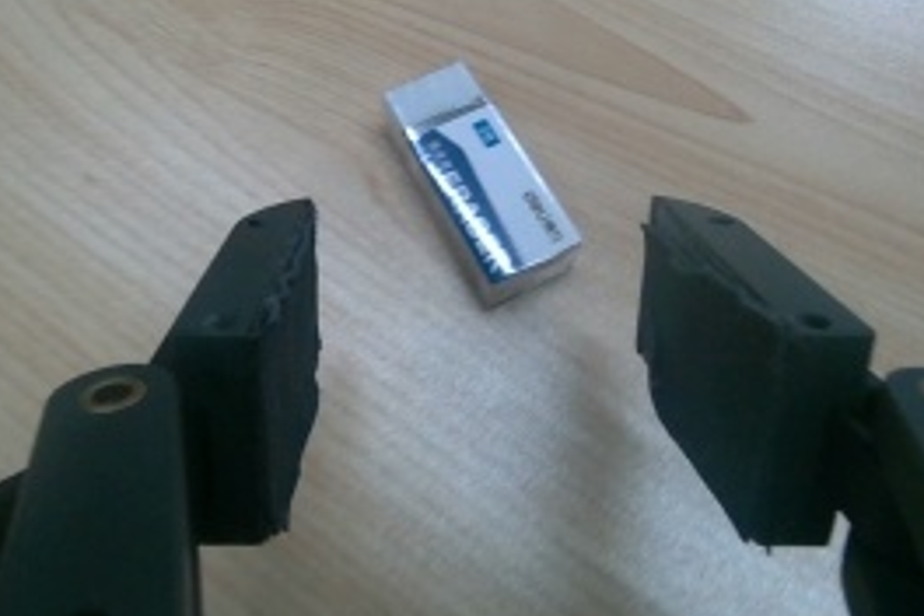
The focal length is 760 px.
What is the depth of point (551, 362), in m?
0.129
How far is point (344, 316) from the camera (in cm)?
13.3
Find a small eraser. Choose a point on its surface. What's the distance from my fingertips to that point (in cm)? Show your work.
Where the fingertips would meet: at (475, 257), depth ≈ 11.2 cm
Small eraser: at (505, 222), depth ≈ 12.8 cm
Ahead = object depth - fingertip depth = 12.8 - 11.2 = 1.6 cm
Right of the fingertips ≈ 0.6 cm
Down from the fingertips ≈ -0.5 cm
Distance = √(ahead² + right² + down²) = √(1.6² + 0.6² + (-0.5)²) = 1.8 cm
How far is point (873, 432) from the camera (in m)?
0.068
